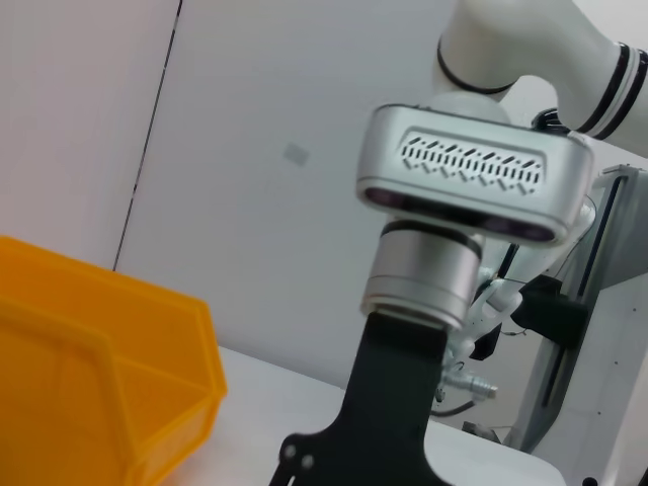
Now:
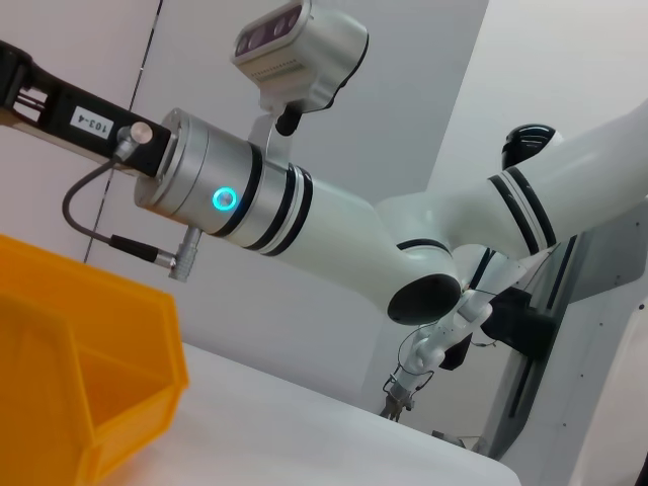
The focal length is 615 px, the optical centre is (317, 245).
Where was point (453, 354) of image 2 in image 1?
[482, 345]
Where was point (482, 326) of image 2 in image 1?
[512, 315]
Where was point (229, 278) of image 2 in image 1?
[259, 280]
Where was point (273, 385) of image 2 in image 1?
[308, 386]
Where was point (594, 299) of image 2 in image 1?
[627, 284]
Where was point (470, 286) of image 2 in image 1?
[498, 275]
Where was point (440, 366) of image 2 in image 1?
[470, 356]
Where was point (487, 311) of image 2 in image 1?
[517, 300]
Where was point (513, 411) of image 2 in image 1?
[546, 400]
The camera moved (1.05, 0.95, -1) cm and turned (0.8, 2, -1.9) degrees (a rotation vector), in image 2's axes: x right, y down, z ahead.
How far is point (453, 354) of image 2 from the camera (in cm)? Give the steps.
In image 1: (482, 345)
Lens distortion: small
Without the rotation = (482, 345) rotated by (-0.8, -2, 1.9) degrees = (456, 358)
Disparity in y = 358 - 354 = 4 px, too small to triangulate
Estimated depth ≈ 193.6 cm
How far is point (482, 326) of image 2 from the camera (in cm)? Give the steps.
In image 1: (512, 315)
Lens distortion: small
Without the rotation = (512, 315) rotated by (-0.8, -2, 1.9) degrees = (486, 329)
Disparity in x = 486 - 482 = 4 px, too small to triangulate
Estimated depth ≈ 193.3 cm
